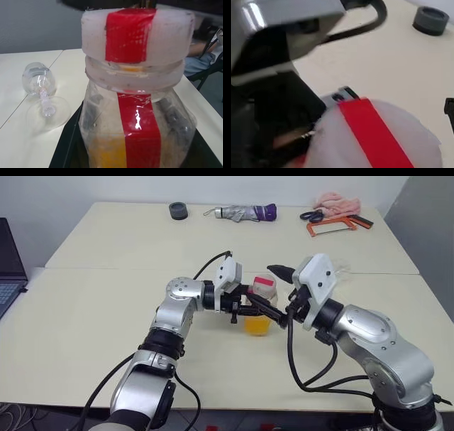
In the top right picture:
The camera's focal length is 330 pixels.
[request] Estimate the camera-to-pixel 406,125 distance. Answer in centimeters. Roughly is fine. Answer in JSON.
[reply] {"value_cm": 11}
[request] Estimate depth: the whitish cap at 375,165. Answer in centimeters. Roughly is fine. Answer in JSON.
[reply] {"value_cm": 10}
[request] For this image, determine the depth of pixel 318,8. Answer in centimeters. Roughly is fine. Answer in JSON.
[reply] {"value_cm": 12}
